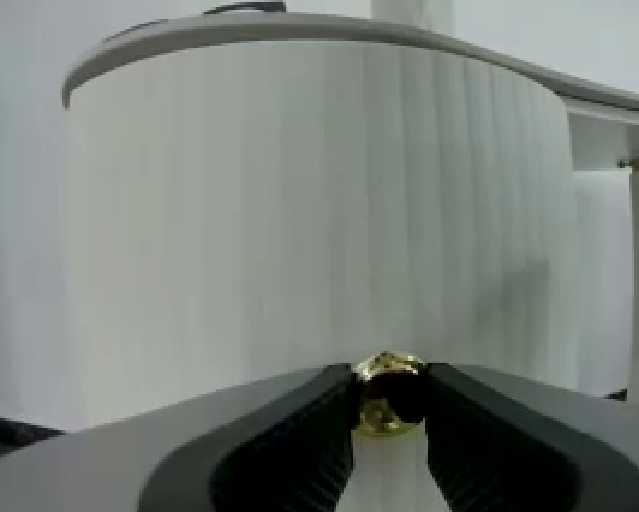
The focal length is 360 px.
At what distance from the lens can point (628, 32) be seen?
724mm

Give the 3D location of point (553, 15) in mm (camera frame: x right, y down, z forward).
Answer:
(643, -662, 729)

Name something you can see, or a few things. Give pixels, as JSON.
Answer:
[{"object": "small brass knob", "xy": [380, 405]}]

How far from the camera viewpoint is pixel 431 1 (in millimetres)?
203

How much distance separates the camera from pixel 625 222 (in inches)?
31.30

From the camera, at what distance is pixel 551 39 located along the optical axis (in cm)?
74.0

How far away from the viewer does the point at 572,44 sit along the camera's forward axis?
73.8cm

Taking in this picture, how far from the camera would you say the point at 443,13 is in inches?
8.15

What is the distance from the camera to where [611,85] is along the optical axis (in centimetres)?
74.8

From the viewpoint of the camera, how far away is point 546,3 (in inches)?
28.56
